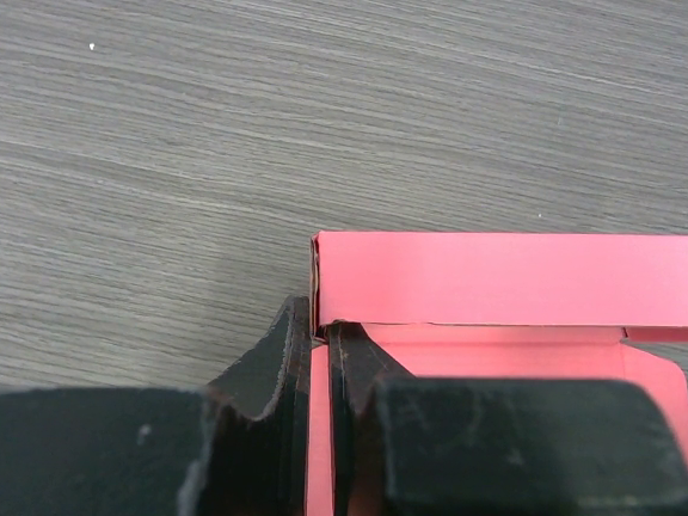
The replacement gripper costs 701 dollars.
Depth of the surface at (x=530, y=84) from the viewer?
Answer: Depth: 0.232 m.
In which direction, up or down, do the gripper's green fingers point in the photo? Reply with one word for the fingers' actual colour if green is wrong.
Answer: Black
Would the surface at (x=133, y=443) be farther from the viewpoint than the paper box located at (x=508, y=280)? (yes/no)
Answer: No.
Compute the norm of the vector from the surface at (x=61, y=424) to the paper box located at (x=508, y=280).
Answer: About 0.097 m, straight-line.
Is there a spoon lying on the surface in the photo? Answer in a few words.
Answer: No, there's no spoon.
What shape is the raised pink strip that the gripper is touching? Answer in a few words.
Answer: A long rectangle
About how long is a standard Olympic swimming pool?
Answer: A standard Olympic swimming pool is 50 metres long.
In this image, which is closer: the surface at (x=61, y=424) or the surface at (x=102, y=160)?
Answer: The surface at (x=61, y=424) sits closer.
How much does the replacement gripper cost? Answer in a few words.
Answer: 701 dollars
